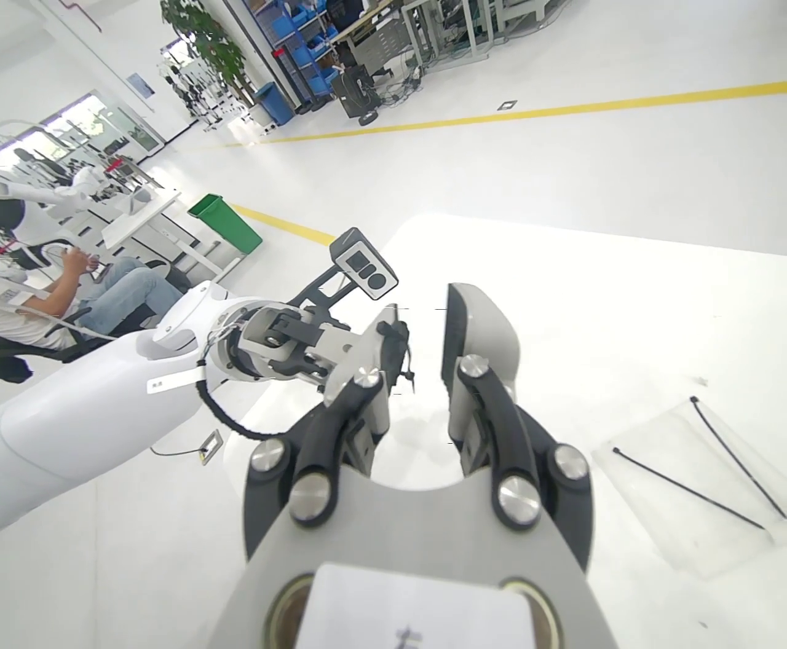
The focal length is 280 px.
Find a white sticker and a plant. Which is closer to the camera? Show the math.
White sticker: pixel (356, 607), depth ~ 4.3 cm
Plant: pixel (206, 39), depth ~ 401.2 cm
Compare the depths: 4.3 < 401.2
Answer: white sticker
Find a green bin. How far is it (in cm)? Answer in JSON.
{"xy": [211, 210], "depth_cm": 215.6}
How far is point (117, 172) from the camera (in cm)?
395.3
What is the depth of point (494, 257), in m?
0.46
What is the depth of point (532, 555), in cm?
4.9
